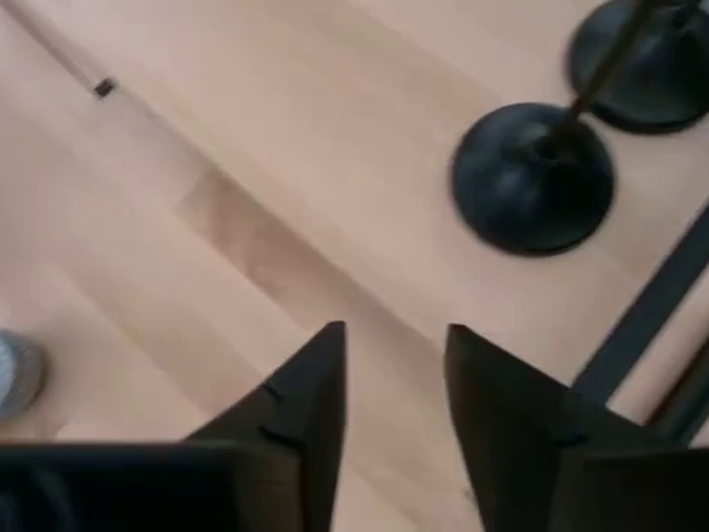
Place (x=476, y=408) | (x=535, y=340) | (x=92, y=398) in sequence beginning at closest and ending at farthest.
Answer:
(x=476, y=408)
(x=535, y=340)
(x=92, y=398)

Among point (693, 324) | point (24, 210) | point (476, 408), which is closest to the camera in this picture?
point (476, 408)

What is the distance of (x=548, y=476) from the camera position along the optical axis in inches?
2.42

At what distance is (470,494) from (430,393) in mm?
69

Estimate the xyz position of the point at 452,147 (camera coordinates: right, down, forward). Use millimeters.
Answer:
(44, -53, 213)

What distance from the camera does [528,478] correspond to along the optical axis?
0.067m

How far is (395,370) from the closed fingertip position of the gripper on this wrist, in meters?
0.237

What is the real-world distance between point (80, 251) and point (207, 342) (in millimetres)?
131

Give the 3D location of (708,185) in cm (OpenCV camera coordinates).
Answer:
(14.9, -3.4, 19.9)

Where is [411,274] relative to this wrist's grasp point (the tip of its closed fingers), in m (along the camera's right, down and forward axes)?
(0.013, -0.014, 0.094)

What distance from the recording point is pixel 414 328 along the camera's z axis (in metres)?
0.200

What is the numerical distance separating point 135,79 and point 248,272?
16.3 cm

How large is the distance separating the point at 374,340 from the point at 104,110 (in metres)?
0.302

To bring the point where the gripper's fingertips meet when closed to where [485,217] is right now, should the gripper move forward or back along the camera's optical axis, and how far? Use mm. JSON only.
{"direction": "forward", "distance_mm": 89}

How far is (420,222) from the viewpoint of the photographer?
20.7 centimetres

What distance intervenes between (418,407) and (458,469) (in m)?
0.047

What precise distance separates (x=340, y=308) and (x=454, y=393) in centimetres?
25.5

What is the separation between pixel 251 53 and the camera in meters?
0.234

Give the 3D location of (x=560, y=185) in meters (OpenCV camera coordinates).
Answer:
(0.082, -0.032, 0.190)

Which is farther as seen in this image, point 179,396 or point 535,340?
point 179,396

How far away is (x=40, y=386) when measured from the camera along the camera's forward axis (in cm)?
35.7

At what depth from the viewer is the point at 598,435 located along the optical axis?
0.200 ft

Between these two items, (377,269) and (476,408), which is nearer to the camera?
(476,408)

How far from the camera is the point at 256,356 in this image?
13.74 inches

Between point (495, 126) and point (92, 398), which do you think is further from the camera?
point (92, 398)

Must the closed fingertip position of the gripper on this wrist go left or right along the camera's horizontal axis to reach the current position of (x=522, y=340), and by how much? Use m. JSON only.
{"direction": "right", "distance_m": 0.057}

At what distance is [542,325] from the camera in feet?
0.634
